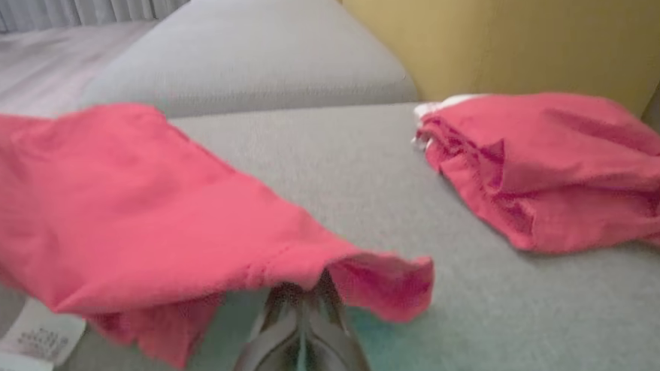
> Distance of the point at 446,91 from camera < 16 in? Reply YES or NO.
NO
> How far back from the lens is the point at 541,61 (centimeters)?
It's about 52.8 cm away.
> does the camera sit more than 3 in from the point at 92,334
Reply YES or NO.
YES
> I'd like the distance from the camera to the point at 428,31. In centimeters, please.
Maybe 64.4 cm.
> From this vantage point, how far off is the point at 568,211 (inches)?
Close to 7.9 in.
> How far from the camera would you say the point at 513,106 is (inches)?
The camera is 10.7 in from the point at 513,106.
